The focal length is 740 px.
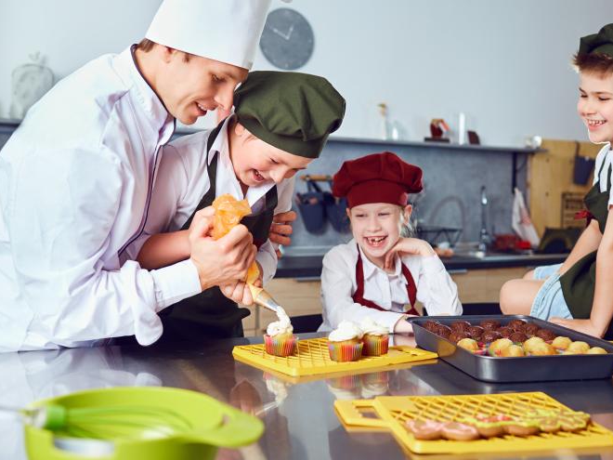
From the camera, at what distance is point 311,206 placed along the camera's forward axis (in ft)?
13.3

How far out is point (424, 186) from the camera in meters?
4.54

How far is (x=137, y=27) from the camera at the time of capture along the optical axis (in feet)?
12.2

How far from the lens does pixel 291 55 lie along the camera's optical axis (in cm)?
403

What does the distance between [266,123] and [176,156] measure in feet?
0.76

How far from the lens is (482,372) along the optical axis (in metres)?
1.19

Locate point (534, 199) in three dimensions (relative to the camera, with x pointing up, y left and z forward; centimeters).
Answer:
(20, -149, 484)

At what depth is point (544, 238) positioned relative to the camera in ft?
14.8

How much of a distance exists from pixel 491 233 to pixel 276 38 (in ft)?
6.15

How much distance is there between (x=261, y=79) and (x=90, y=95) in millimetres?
375

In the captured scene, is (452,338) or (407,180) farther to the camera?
(407,180)

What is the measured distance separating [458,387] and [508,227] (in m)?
3.82

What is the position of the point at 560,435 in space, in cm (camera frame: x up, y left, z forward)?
(-25, -31, 89)

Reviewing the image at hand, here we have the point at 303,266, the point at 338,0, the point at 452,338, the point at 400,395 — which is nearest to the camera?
the point at 400,395

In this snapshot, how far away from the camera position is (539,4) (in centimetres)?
481

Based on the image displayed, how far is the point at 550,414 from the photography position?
3.09 feet

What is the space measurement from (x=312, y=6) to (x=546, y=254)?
196cm

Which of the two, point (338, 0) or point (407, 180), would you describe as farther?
point (338, 0)

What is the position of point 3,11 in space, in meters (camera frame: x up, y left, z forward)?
(1.00, 1.39, 3.43)

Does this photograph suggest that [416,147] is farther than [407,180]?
Yes

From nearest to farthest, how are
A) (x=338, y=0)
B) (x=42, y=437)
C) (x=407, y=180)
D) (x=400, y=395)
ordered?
1. (x=42, y=437)
2. (x=400, y=395)
3. (x=407, y=180)
4. (x=338, y=0)

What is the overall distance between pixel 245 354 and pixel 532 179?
3821 millimetres

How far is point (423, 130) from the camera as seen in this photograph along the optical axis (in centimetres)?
443
